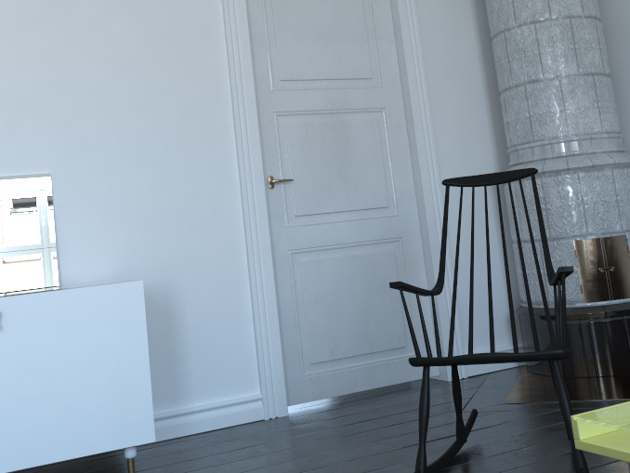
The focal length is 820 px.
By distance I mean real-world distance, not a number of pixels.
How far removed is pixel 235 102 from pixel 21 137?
3.40ft

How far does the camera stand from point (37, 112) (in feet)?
12.1

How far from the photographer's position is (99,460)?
3.62 m

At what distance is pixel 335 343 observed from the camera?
4.32 m

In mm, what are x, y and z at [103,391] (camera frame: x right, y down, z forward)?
(-801, 579, 3217)

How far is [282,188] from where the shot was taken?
4235mm

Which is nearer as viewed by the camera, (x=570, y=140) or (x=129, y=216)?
(x=129, y=216)

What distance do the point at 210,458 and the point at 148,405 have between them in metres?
0.36

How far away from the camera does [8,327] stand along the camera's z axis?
10.1ft

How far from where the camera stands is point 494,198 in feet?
15.5

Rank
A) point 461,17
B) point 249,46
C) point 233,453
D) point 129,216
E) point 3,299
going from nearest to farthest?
point 3,299, point 233,453, point 129,216, point 249,46, point 461,17

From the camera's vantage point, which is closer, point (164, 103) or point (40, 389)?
point (40, 389)

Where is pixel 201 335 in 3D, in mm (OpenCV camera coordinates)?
(-537, 455, 3965)

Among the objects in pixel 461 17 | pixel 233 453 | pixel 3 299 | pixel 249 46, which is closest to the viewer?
pixel 3 299

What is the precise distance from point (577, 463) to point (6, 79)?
2.78 m

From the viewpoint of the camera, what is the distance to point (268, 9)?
426 centimetres

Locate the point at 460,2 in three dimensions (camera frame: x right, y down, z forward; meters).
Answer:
(0.86, -1.38, 4.72)

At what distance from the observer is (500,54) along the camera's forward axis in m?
4.45

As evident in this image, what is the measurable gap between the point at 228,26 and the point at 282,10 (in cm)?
38

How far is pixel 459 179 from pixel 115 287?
146cm

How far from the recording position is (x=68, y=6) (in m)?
3.75

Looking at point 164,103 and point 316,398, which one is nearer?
point 164,103

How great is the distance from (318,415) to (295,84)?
65.5 inches
